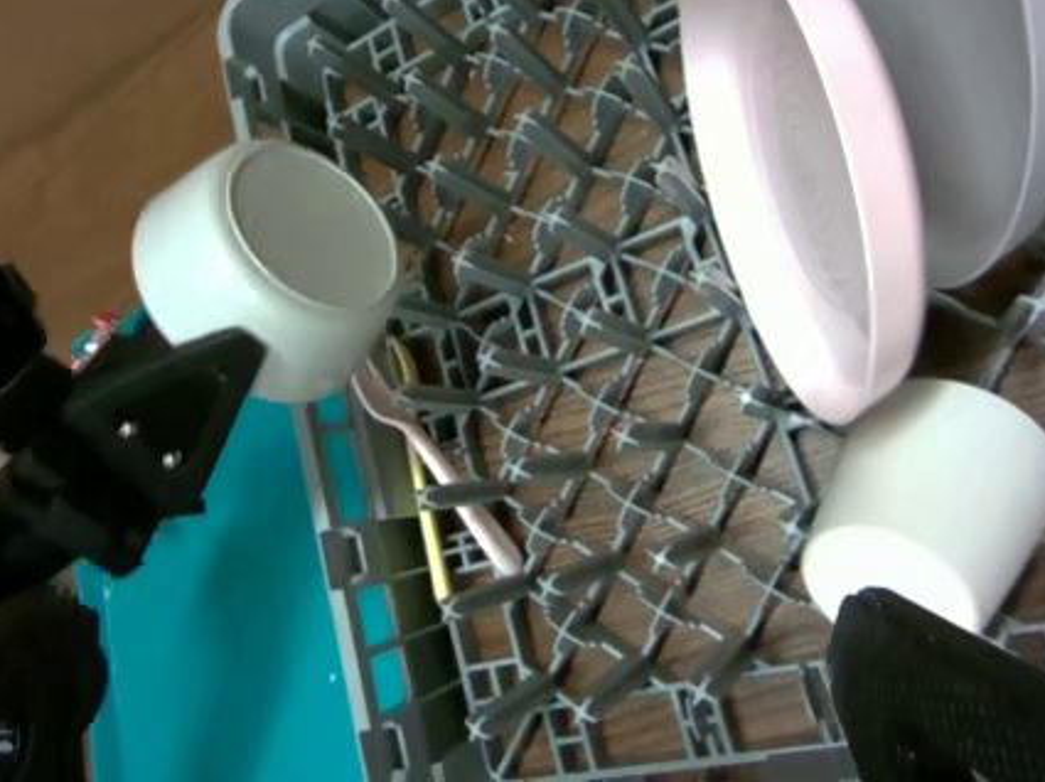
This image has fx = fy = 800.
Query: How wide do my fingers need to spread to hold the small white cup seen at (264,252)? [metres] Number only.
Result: 0.107
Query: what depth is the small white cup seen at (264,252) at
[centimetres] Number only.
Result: 31.6
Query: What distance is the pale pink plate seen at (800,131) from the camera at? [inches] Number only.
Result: 13.0
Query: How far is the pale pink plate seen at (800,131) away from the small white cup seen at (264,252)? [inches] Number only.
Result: 8.9
